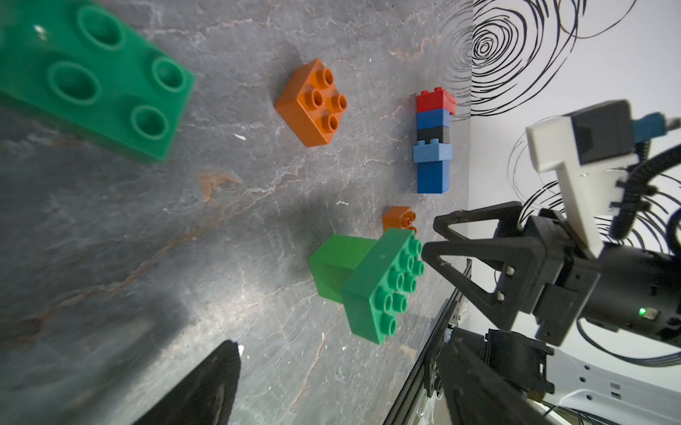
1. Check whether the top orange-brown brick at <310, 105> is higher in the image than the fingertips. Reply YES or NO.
YES.
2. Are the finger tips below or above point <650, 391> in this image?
The finger tips appear above point <650, 391> in the image.
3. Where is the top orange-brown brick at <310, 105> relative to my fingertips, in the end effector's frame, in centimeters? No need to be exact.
It's 1 cm to the left, 8 cm up and 8 cm forward.
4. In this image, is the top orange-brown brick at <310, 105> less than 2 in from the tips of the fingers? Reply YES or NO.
NO
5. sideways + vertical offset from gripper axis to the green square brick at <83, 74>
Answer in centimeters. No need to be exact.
The in-plane displacement from the gripper axis to the green square brick at <83, 74> amounts to 6 cm to the left and 9 cm up.
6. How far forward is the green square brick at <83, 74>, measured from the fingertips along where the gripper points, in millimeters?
7 mm from the fingertips.
